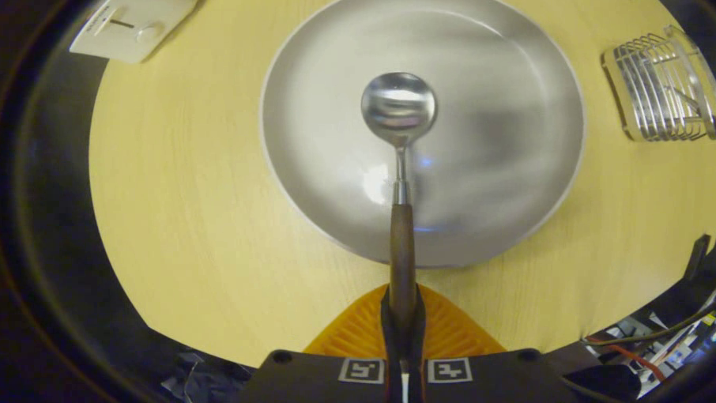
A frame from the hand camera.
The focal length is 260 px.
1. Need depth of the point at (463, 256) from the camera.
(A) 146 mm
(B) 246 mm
A
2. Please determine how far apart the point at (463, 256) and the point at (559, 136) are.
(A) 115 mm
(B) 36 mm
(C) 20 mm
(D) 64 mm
A
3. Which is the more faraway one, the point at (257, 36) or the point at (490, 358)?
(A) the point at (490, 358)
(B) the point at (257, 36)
B
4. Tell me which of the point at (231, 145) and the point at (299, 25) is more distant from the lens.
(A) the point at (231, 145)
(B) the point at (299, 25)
A
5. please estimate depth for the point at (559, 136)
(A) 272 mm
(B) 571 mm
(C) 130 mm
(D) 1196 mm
C
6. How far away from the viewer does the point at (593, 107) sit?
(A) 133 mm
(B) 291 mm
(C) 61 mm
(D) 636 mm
A
